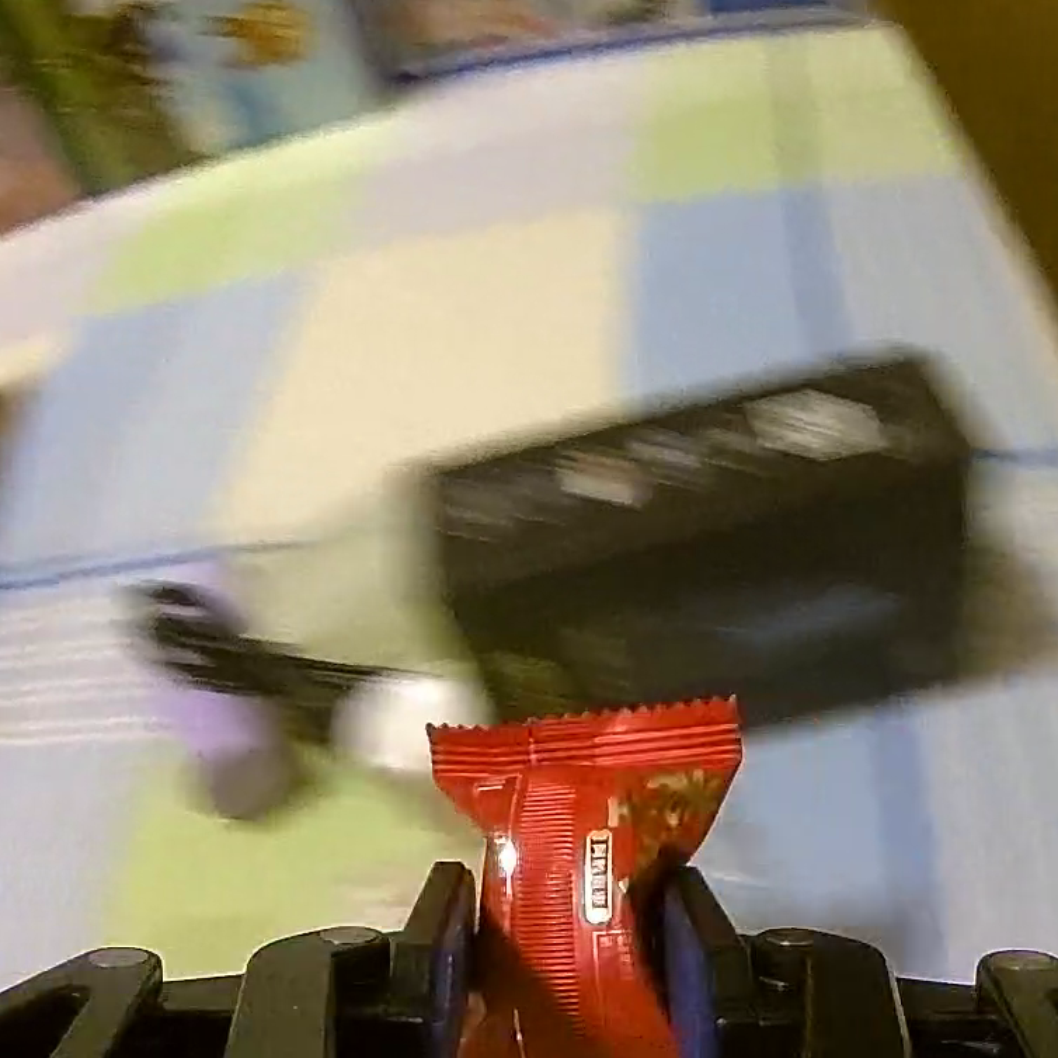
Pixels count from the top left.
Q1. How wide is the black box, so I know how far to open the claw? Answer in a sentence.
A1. The estimated width of the black box is 0.12 m.

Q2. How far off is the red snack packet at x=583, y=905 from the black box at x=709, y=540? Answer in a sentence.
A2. Between the black box and the red snack packet, the distance is 0.11 m.

